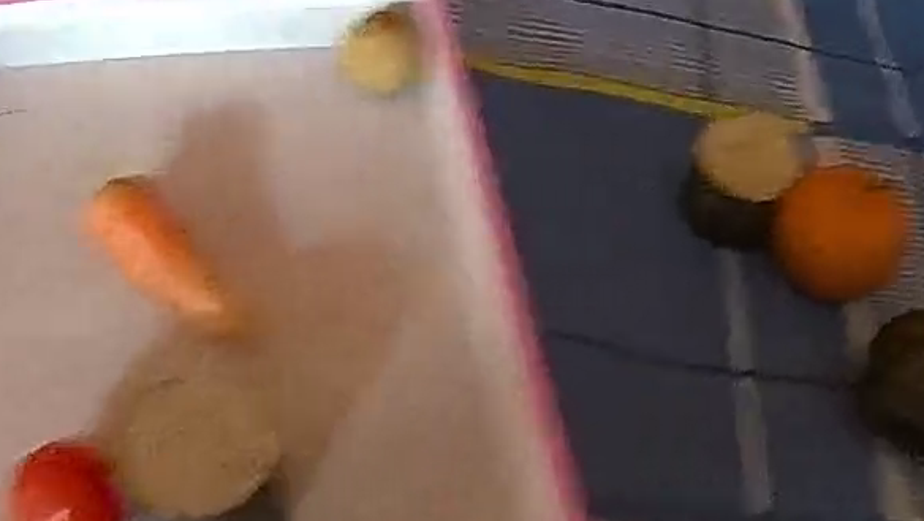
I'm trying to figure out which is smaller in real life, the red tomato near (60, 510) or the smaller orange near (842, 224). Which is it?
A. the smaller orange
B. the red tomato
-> B
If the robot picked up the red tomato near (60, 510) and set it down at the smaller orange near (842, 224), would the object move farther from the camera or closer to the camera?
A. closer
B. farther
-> B
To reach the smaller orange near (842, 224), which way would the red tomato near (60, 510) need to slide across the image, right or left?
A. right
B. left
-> A
